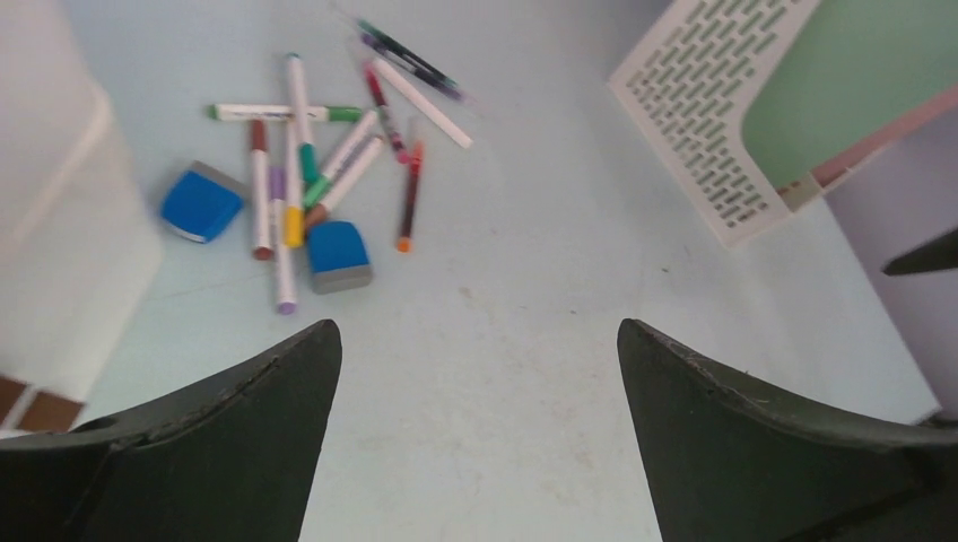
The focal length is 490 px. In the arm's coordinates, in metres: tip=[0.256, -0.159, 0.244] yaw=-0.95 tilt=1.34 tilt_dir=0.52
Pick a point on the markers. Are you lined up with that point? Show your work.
Markers: pixel (305, 169)
Where the gripper would land if lowered vertically: (356, 429)
Offset right in the picture ≈ -0.063 m
Offset up in the picture ≈ 0.195 m
Picture right, in the arm's axes = (cos(yaw), sin(yaw)) = (cos(-0.95), sin(-0.95)) = (0.582, -0.813)
Picture up, in the arm's axes = (-sin(yaw), cos(yaw)) = (0.813, 0.582)
Move = offset right · picture right + offset up · picture up = -0.063 · (0.582, -0.813) + 0.195 · (0.813, 0.582) = (0.122, 0.165) m
New position = tip + move = (0.256, -0.159) + (0.122, 0.165) = (0.378, 0.006) m
Length of the move = √(0.122² + 0.165²) = 0.205 m
Lined up (within 0.02 m)? 0.205 ≥ 0.02, so no
